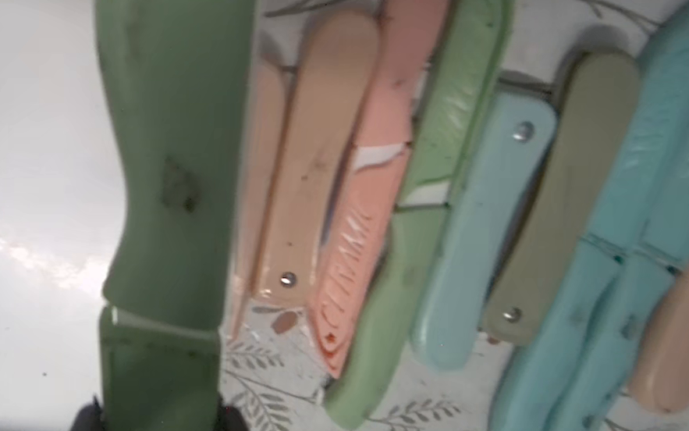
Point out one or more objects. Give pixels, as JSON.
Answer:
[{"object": "green fruit knife", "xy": [175, 4]}]

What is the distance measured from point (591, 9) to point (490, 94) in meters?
0.041

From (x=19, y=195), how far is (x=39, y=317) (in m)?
0.046

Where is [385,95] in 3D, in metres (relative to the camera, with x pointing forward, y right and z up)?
(0.180, 0.012, 0.036)

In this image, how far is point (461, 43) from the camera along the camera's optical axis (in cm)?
18.5

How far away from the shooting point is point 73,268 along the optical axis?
0.583 ft

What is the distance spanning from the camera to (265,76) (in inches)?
6.61

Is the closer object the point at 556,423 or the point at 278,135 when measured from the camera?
the point at 278,135

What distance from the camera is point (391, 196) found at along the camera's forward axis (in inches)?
7.75

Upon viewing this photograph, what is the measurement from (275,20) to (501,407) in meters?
0.164

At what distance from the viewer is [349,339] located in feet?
0.703

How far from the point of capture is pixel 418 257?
0.207 meters

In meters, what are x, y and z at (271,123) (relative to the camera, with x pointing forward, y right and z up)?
(0.172, -0.024, 0.028)

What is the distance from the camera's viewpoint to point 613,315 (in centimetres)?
23.4

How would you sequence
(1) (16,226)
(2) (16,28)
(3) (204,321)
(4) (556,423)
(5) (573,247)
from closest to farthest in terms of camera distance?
1. (3) (204,321)
2. (2) (16,28)
3. (1) (16,226)
4. (5) (573,247)
5. (4) (556,423)

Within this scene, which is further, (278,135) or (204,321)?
(278,135)

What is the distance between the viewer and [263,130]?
0.566 feet

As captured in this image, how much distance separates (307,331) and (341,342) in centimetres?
1.3
